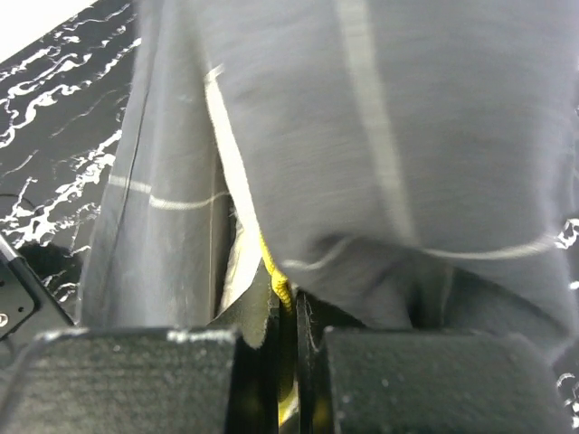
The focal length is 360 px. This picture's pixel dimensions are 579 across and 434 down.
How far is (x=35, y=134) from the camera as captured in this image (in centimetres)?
46.4

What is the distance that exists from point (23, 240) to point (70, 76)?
23.9 centimetres

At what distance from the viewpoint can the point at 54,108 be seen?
477 millimetres

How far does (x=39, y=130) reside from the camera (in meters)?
0.466

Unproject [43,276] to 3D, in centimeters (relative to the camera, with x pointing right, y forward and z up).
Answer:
(-28.9, 40.6, -6.4)

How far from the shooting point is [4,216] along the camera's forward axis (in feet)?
1.405

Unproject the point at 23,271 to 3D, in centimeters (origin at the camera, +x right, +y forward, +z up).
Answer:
(-31.0, 40.2, -5.8)

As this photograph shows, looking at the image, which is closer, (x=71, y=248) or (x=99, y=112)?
(x=71, y=248)

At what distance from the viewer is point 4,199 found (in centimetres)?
43.5

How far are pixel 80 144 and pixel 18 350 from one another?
0.254 metres

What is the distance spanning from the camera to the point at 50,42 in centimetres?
51.2

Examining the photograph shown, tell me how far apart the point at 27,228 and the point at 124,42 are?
0.296m

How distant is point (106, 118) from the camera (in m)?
0.472

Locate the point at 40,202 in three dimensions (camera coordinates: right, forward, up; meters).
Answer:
(-0.313, 0.434, 0.023)

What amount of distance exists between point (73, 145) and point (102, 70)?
12.1cm

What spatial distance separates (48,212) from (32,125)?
13.3cm

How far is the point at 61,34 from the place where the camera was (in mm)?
517

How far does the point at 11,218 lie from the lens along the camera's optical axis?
42.7 cm

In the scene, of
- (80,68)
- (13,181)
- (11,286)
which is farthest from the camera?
(80,68)

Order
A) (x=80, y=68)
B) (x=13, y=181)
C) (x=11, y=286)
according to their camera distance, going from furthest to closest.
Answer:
(x=80, y=68) → (x=13, y=181) → (x=11, y=286)

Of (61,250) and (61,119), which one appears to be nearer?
(61,250)

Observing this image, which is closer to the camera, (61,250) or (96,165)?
(61,250)

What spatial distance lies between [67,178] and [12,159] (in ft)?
0.268
